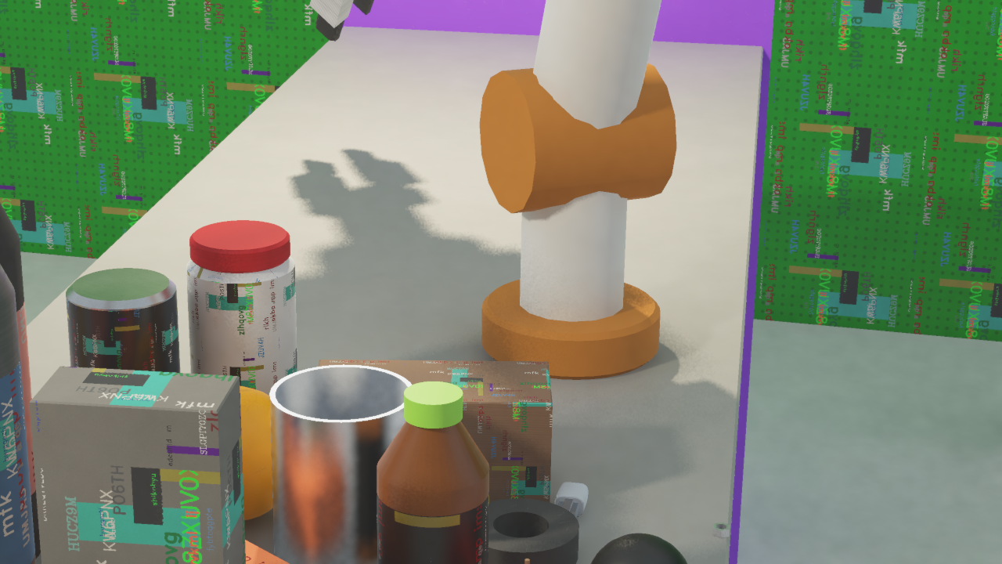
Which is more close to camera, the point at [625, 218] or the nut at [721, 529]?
The nut at [721, 529].
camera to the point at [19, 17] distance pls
3.73 metres.
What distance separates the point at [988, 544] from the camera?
2.76 metres.
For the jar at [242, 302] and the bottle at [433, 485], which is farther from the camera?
The jar.
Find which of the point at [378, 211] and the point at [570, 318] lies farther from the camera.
The point at [378, 211].
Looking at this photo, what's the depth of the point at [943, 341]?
3.51 metres.
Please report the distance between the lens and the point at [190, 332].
1.17 metres.
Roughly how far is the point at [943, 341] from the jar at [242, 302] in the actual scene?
2.57 metres.
